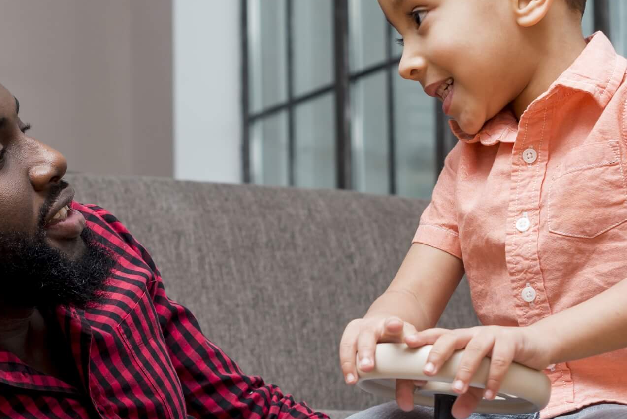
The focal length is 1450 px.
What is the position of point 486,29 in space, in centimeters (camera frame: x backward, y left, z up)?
(-120, -14, 15)

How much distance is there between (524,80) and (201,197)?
1.18 metres

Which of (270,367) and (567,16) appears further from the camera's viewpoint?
(270,367)

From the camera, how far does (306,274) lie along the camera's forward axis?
2.36 m

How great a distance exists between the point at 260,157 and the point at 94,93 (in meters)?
0.69

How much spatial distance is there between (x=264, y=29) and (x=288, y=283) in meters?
3.17

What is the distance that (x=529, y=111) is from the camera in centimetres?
122

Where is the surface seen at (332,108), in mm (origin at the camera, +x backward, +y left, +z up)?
(-5091, -67, 352)

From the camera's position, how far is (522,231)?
122cm

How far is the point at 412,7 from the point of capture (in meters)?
1.22

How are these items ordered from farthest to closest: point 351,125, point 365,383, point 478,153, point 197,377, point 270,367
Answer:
point 351,125, point 270,367, point 197,377, point 478,153, point 365,383

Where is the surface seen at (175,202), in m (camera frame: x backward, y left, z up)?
(-2.34, 0.22, 0.01)

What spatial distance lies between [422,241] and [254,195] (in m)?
1.10

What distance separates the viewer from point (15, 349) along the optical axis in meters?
1.40

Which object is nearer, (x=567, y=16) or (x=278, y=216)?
(x=567, y=16)

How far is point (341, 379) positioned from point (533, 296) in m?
1.08

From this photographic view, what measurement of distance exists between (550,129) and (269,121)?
4.13 meters

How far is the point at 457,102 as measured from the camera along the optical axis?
4.03ft

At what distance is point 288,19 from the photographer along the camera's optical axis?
17.4ft

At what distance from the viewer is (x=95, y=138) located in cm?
549

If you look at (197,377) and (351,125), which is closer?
(197,377)

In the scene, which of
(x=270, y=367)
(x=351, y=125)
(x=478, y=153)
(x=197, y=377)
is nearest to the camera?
(x=478, y=153)

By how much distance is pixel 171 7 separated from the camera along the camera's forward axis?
5.33 meters
